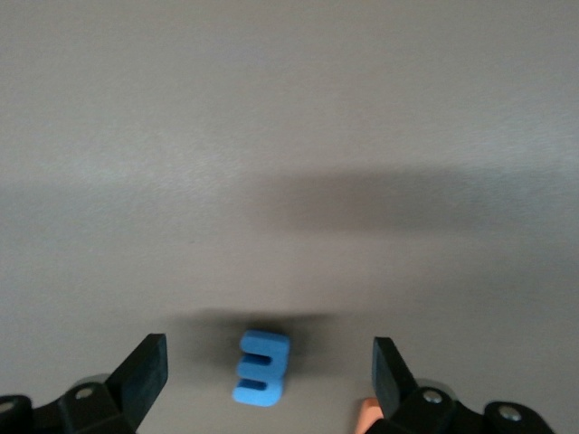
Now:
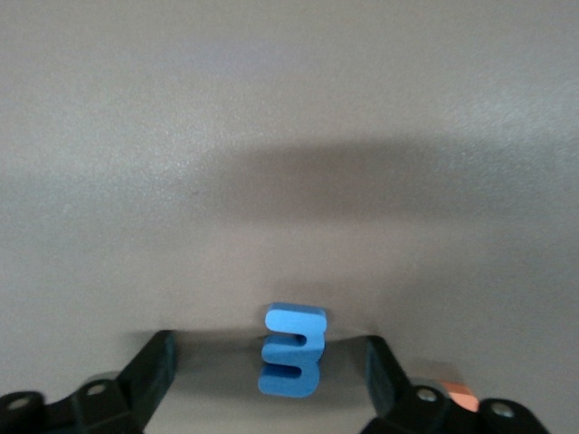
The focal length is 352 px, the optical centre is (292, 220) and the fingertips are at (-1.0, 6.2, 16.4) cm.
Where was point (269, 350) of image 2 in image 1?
[242, 367]
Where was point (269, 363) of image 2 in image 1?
[242, 377]
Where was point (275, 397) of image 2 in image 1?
[247, 404]
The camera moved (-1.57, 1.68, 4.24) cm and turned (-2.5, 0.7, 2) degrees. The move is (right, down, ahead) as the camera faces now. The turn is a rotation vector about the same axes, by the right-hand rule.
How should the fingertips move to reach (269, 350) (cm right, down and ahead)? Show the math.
Match in image 1: (242, 367)
Lens distortion: small
Corrected for the turn = (242, 367) rotated by (2.5, -0.7, -2) degrees = (243, 351)
Shift in x = 243 - 269 = -26 px
Pixels from centre = 243 - 292 = -49 px
Depth = (focal length × move right - pixels from centre × move ahead) / shift = (352 × (-1.57) - (-49) × 4.24) / (-26) = (-552.64 - (-207.76)) / (-26) = -344.88 / (-26) = 13.3 cm
Right of the camera = (x - centre x) × depth / focal length = (269 - 292) × 13.3 / 352 = -0.9 cm
Down from the camera = (y - centre y) × depth / focal length = (350 - 220) × 13.3 / 352 = 4.9 cm
From the fingertips = (right, down, depth) - fingertips = (-0.9, 4.9, 13.3) - (-1.0, 6.2, 16.4) = (0.1, -1.3, -3.1) cm
Would closing now pinch that exact spot? maybe
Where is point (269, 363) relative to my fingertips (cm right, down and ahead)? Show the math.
Match in image 1: (242, 377)
Lens distortion: small
Corrected for the turn = (242, 377) rotated by (2.5, -0.7, -2) degrees = (244, 361)
Shift in x = 244 - 269 = -25 px
Pixels from centre = 244 - 292 = -48 px
Depth = (focal length × move right - pixels from centre × move ahead) / shift = (352 × (-1.57) - (-48) × 4.24) / (-25) = (-552.64 - (-203.52)) / (-25) = -349.12 / (-25) = 14.0 cm
Right of the camera = (x - centre x) × depth / focal length = (269 - 292) × 14.0 / 352 = -0.9 cm
Down from the camera = (y - centre y) × depth / focal length = (363 - 220) × 14.0 / 352 = 5.7 cm
From the fingertips = (right, down, depth) - fingertips = (-0.9, 5.7, 14.0) - (-1.0, 6.2, 16.4) = (0.1, -0.5, -2.4) cm
Would closing now pinch that exact spot? yes
